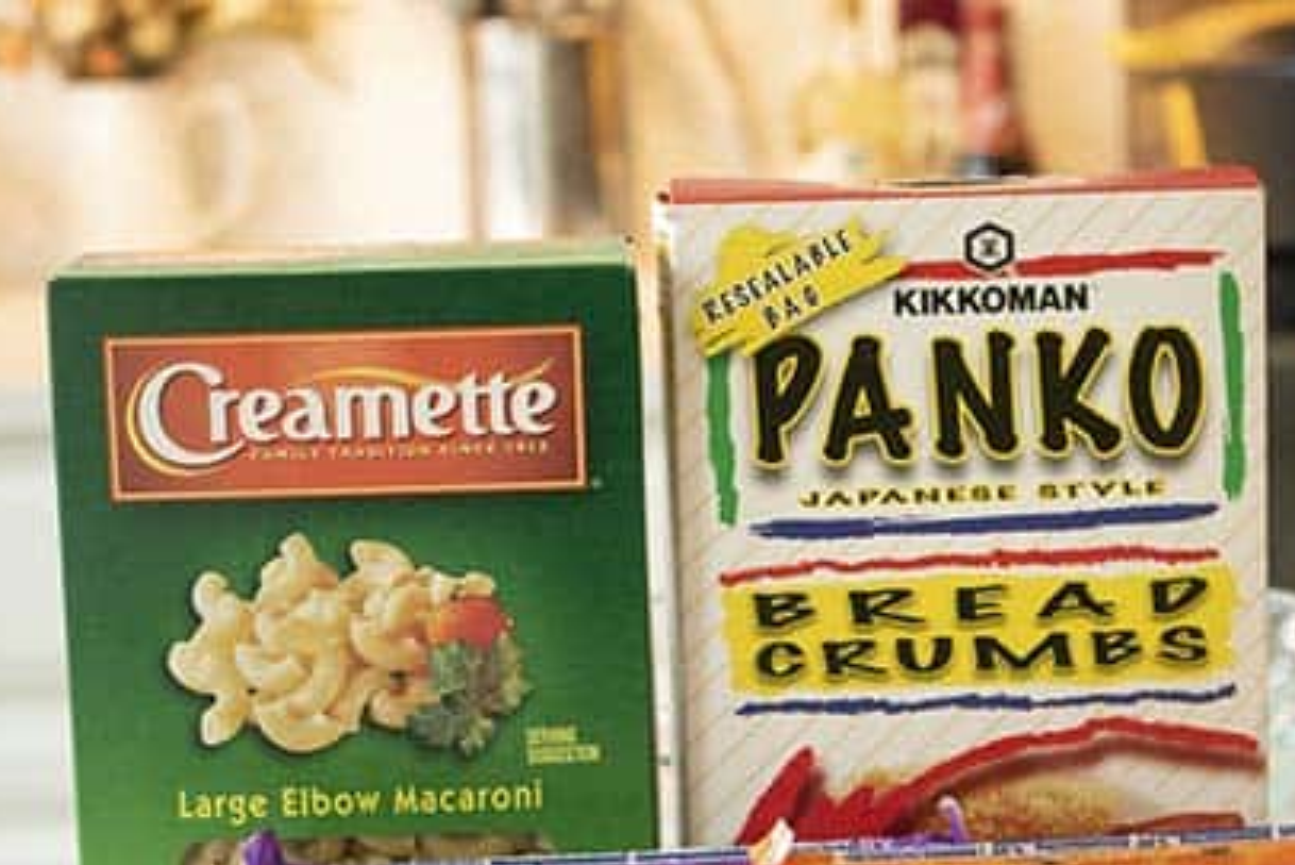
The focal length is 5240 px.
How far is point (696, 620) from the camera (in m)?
1.196
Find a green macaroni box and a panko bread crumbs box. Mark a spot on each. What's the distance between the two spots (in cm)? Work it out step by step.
Green macaroni box: pixel (352, 556), depth ≈ 118.3 cm
Panko bread crumbs box: pixel (971, 502), depth ≈ 119.6 cm
Gap across the image ≈ 14.1 cm
Depth gap = 119.6 - 118.3 = 1.3 cm
Total distance = √(gap across the image² + depth gap²) = √(14.1² + 1.3²) = 14.2 cm
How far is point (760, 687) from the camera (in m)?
1.199
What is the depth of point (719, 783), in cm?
120.5
